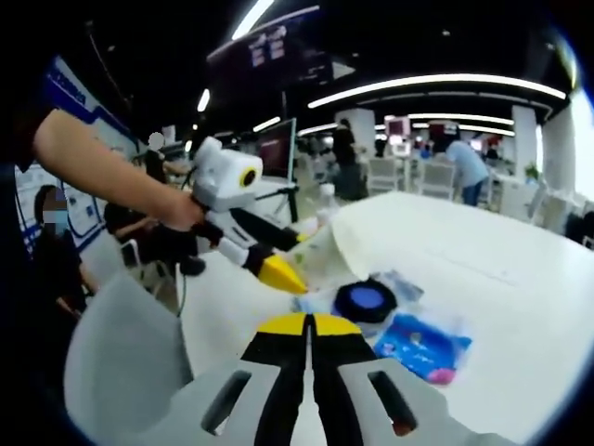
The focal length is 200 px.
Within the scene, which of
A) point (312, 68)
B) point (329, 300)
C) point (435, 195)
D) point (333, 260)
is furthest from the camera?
point (435, 195)

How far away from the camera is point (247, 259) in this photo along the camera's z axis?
18.7cm

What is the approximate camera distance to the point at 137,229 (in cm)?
119.9

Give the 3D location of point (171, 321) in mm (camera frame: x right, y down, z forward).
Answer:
(-257, 181, 275)

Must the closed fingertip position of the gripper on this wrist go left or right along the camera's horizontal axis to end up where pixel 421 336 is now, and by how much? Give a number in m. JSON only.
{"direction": "right", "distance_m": 0.149}

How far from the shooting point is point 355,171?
11.530 feet

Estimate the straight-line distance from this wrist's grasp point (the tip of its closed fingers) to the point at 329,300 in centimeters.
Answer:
23.2

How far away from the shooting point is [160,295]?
1.345m

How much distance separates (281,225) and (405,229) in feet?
1.617

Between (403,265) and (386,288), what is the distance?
0.120 metres

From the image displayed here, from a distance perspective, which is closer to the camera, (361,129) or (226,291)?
(226,291)

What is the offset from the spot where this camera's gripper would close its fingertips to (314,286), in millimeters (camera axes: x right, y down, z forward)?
(-4, 4, 57)

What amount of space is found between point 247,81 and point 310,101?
14.998 feet

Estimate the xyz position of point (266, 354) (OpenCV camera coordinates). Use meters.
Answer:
(-0.016, 0.051, 0.065)

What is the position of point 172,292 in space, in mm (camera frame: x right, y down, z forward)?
(-1215, 600, 1401)

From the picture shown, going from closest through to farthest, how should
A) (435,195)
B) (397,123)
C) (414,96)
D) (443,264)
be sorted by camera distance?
(443,264), (435,195), (397,123), (414,96)

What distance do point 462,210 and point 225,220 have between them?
3.156ft

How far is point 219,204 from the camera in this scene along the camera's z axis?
0.652 ft

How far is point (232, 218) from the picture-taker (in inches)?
8.38

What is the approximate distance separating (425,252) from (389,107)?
545.7cm

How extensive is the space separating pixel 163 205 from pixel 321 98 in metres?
5.080

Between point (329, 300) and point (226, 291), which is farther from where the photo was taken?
point (226, 291)

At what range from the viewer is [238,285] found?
41.1 cm

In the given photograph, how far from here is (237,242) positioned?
18.6 centimetres

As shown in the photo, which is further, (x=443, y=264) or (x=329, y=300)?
(x=443, y=264)

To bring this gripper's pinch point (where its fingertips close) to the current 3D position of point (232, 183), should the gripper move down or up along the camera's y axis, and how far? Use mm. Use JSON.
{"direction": "up", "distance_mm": 101}

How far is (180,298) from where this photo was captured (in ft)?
1.194
